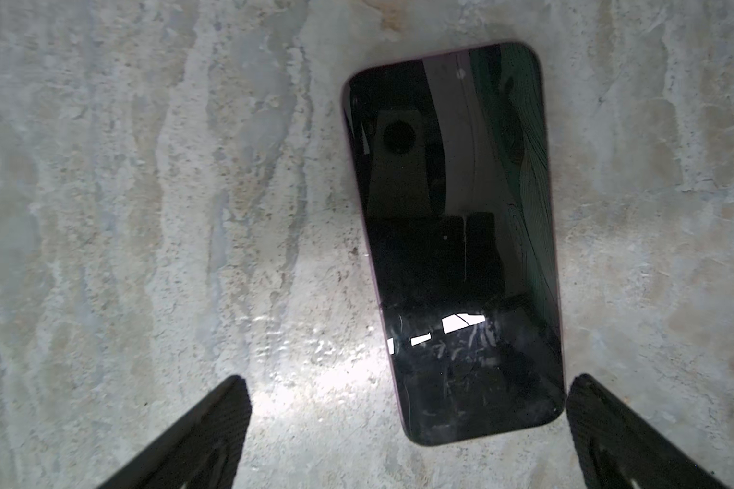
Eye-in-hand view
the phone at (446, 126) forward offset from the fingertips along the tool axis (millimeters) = 57
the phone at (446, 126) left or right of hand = right
